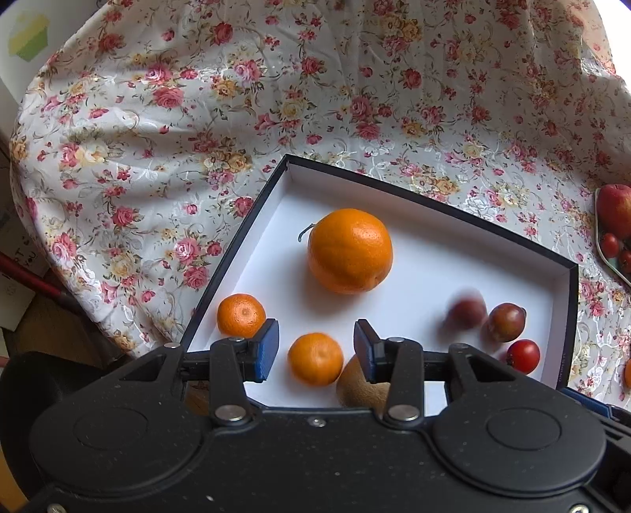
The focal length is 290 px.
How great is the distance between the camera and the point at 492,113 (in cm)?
30.4

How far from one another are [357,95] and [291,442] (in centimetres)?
33.7

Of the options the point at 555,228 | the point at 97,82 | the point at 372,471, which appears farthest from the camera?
the point at 555,228

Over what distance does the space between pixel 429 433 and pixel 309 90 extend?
1.066 feet

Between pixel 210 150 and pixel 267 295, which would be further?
pixel 210 150

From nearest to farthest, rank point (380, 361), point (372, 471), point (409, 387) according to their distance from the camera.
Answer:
1. point (372, 471)
2. point (409, 387)
3. point (380, 361)

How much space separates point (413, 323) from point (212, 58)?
31.0cm

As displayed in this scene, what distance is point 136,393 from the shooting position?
0.059 metres

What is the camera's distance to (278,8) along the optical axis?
0.706 feet

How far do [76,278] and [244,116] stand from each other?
234 mm

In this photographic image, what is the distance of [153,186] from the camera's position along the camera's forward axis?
244mm

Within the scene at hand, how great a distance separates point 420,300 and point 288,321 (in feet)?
0.376

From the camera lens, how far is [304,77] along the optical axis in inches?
10.81

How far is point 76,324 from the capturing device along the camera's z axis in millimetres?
578

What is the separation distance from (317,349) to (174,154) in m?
0.224

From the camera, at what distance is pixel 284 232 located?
27.6 centimetres

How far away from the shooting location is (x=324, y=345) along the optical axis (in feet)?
0.665

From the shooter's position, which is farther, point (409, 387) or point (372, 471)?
point (409, 387)

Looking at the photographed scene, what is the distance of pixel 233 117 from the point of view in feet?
0.856

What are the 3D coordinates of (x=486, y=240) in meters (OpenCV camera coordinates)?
(0.159, -0.016, 0.245)

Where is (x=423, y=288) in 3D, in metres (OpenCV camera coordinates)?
(0.093, 0.028, 0.246)

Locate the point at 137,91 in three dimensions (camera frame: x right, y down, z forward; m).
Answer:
(-0.161, -0.148, 0.195)

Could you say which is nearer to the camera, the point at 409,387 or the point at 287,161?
the point at 409,387
